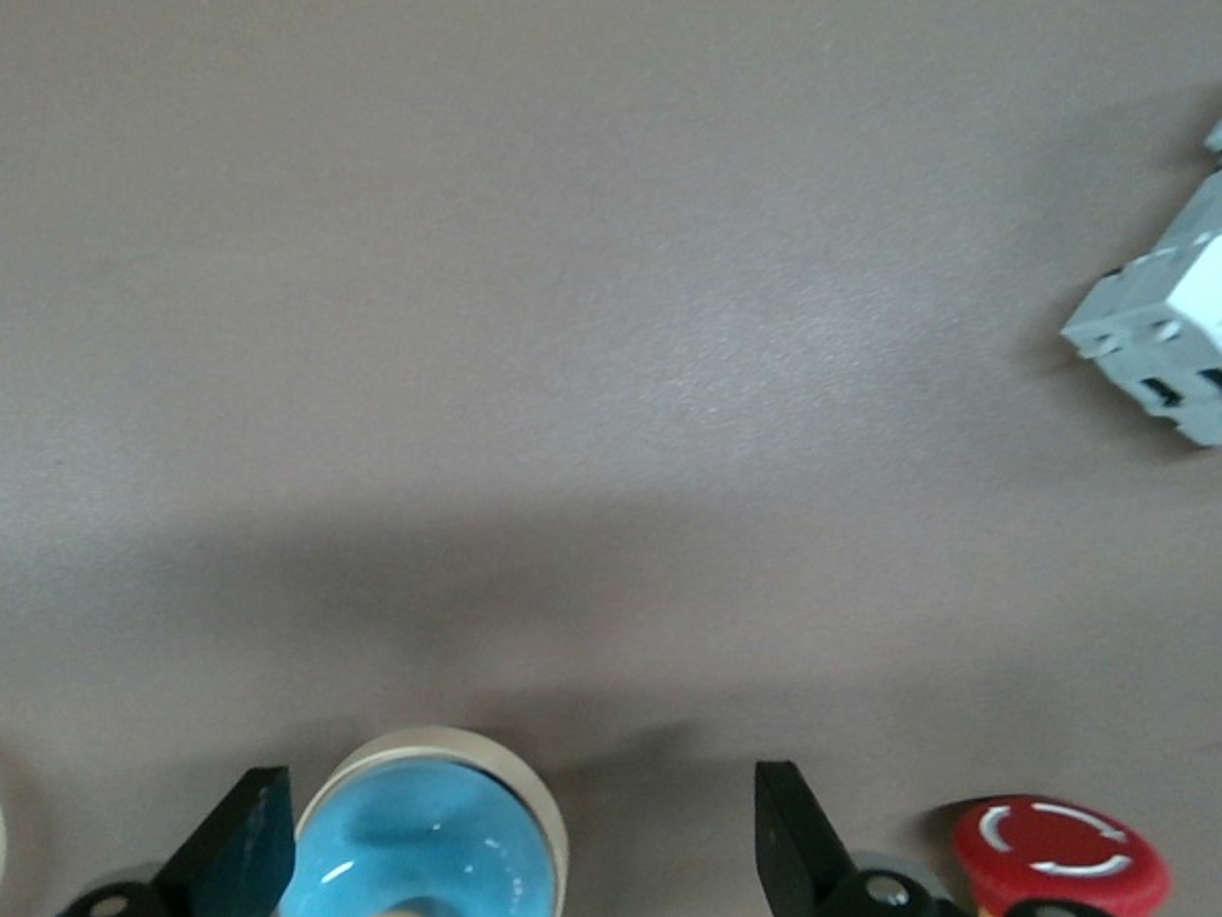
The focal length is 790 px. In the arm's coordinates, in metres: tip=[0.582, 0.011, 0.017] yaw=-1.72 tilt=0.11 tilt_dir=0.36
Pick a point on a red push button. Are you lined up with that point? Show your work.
Red push button: at (1025, 846)
Where the gripper would land: (523, 779)
Gap right in the image ≈ 0.106 m
Gap up in the image ≈ -0.017 m
Image right, in the arm's axes = (cos(yaw), sin(yaw)) = (cos(-1.72), sin(-1.72)) = (-0.149, -0.989)
Image up, in the arm's axes = (-sin(yaw), cos(yaw)) = (0.989, -0.149)
Move = gap right × image right + gap up × image up = 0.106 × (-0.149, -0.989) + (-0.017) × (0.989, -0.149) = (-0.033, -0.102) m
New position = tip + move = (0.582, 0.011) + (-0.033, -0.102) = (0.549, -0.091) m
Distance to move = √((-0.033)² + (-0.102)²) = 0.107 m
Lined up (within 0.02 m)? 0.107 ≥ 0.02, so no
